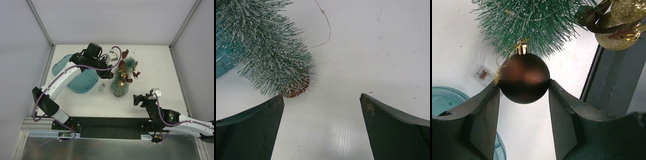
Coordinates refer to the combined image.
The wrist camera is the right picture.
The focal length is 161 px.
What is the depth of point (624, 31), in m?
0.12
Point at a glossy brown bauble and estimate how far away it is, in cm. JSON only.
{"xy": [525, 78], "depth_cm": 13.0}
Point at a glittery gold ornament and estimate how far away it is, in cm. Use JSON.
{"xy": [617, 13], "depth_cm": 11.7}
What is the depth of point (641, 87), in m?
0.44
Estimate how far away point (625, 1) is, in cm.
10.9
